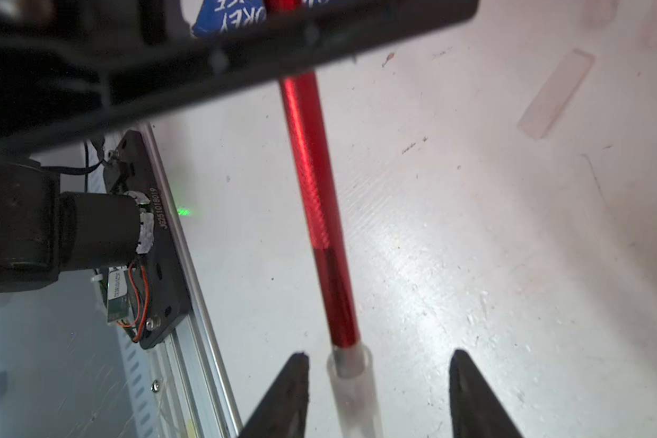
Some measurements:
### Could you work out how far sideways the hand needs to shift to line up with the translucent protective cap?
Left by 0.8cm.

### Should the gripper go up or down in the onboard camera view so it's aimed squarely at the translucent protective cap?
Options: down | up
up

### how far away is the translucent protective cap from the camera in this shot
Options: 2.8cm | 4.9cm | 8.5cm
8.5cm

